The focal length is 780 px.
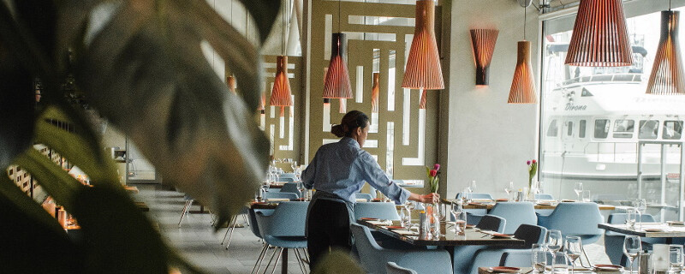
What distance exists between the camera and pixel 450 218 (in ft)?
24.6

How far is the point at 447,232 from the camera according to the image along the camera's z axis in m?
5.70

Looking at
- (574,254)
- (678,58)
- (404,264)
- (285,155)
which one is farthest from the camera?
(285,155)

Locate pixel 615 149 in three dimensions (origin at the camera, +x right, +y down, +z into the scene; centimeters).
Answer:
(323, 15, 930)

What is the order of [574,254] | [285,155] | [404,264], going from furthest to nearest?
[285,155] > [404,264] > [574,254]

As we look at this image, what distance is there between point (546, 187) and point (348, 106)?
3.44 metres

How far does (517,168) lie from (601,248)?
55.5 inches

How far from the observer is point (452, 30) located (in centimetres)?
956

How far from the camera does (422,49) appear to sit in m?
6.53

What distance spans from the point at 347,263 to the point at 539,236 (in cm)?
586

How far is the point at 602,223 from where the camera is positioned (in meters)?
7.57

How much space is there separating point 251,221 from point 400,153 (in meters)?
1.86

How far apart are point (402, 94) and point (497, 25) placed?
199 centimetres

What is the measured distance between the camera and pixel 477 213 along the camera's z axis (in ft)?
26.3

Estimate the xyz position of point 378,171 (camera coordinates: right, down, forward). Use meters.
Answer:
(0.25, 0.24, 5.53)

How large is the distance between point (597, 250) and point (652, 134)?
1.67 meters

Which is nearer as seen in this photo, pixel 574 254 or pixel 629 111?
pixel 574 254

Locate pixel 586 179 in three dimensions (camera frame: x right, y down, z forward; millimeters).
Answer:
(3020, 524, 9695)

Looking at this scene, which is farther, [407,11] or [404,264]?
[407,11]

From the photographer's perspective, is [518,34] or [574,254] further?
[518,34]

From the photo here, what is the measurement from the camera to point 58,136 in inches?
8.5

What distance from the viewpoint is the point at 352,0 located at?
30.0ft

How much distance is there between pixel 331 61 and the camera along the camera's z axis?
26.7 ft
